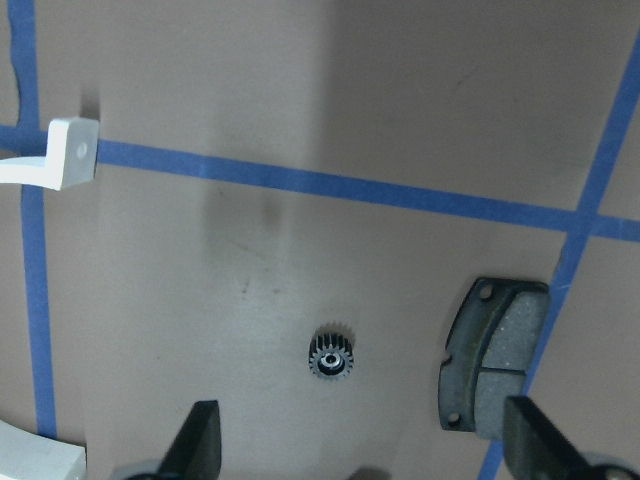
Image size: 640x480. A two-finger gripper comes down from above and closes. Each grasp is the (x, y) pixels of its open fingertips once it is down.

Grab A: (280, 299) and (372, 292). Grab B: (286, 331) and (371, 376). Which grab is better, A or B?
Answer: B

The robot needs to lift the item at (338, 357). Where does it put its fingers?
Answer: [[286, 356], [374, 350]]

